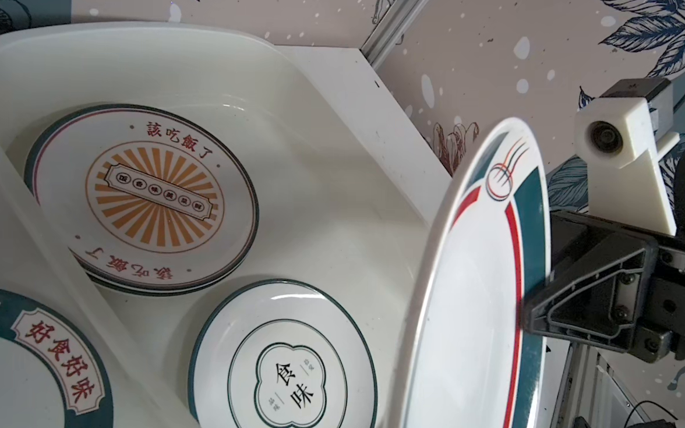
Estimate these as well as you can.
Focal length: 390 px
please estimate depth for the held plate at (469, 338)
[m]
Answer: 0.158 m.
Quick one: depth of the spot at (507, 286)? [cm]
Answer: 18.4 cm.
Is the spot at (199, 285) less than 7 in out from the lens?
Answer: No.
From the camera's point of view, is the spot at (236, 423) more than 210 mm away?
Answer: Yes.
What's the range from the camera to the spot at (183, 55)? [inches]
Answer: 16.7 in.
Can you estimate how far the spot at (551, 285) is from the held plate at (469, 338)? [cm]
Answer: 7.5 cm.
